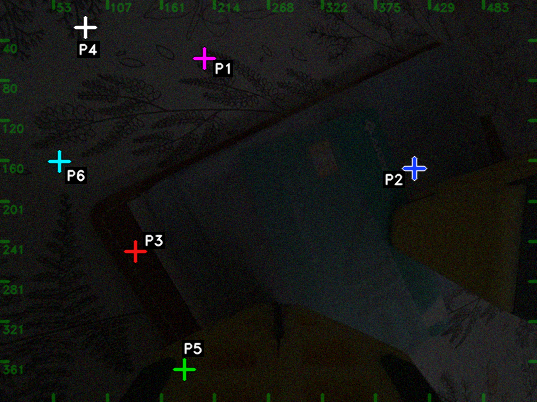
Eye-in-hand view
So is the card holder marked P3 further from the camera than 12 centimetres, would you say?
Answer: no
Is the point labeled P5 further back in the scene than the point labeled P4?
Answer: no
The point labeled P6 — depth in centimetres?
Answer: roughly 8.0 centimetres
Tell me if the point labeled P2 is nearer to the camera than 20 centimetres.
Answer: yes
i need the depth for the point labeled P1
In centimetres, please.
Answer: roughly 10.0 centimetres
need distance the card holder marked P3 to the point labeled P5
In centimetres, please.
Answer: roughly 3.7 centimetres
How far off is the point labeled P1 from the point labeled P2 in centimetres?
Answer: roughly 8.6 centimetres
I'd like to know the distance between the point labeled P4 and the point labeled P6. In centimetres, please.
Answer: roughly 3.6 centimetres
